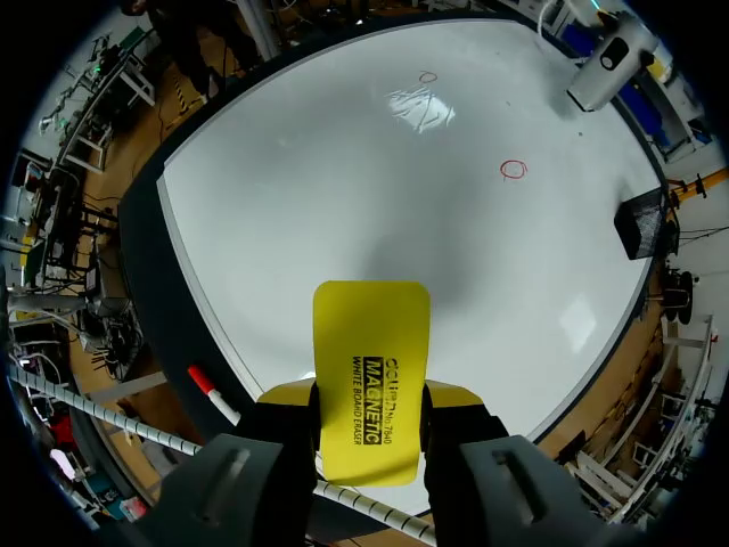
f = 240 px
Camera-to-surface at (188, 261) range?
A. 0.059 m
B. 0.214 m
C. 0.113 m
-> B. 0.214 m
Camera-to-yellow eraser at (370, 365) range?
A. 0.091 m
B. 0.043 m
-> A. 0.091 m
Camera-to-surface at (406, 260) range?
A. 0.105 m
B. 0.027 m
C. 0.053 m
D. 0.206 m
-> D. 0.206 m
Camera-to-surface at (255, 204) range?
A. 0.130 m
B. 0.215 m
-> B. 0.215 m
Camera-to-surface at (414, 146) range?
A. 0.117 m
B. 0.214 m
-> B. 0.214 m
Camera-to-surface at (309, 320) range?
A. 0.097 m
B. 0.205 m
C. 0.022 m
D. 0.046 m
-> B. 0.205 m
